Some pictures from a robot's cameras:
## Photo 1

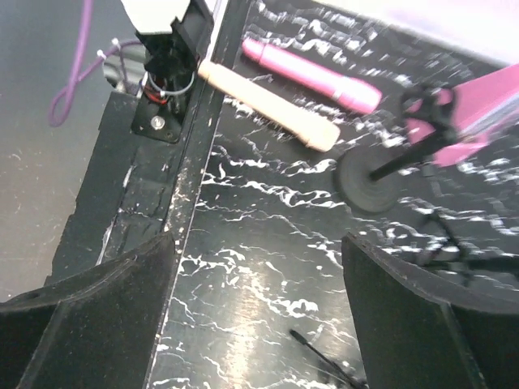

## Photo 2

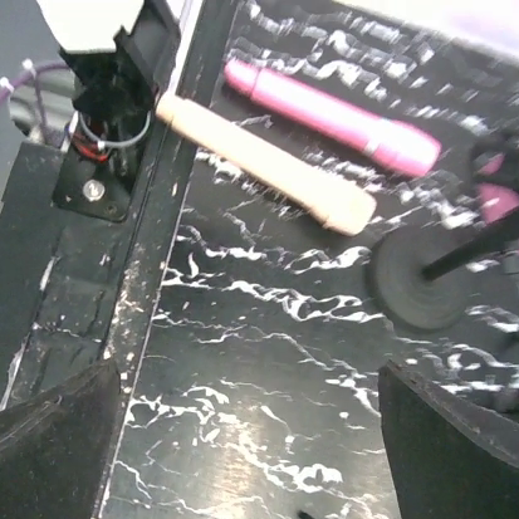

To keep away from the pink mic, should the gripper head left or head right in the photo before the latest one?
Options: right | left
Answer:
left
